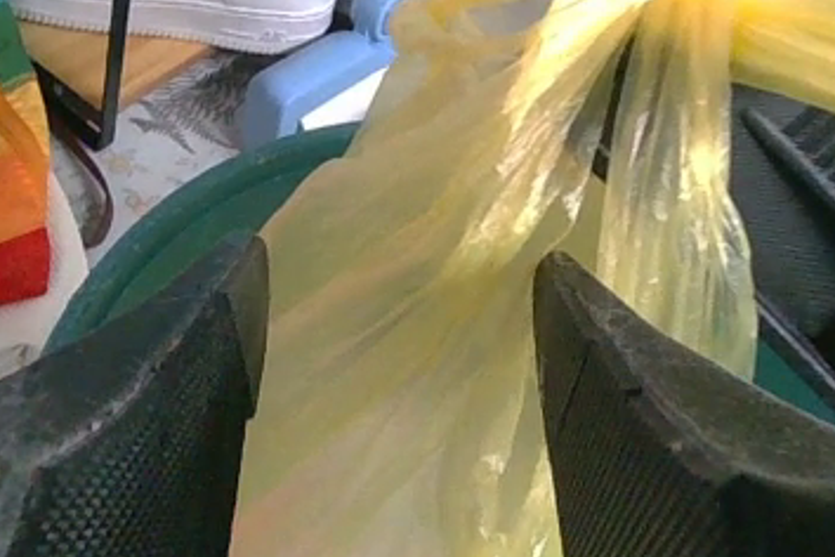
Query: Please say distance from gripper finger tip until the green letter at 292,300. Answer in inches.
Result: No green letter in view, so I can't say.
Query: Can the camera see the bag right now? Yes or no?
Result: Yes.
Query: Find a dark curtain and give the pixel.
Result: I don't see the dark curtain anywhere in the frame.
